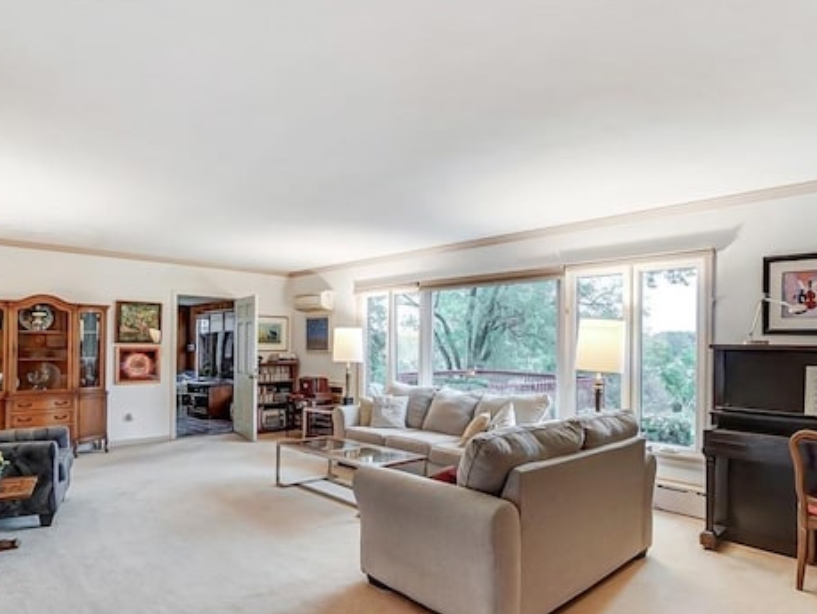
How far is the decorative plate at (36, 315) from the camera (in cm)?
562.9
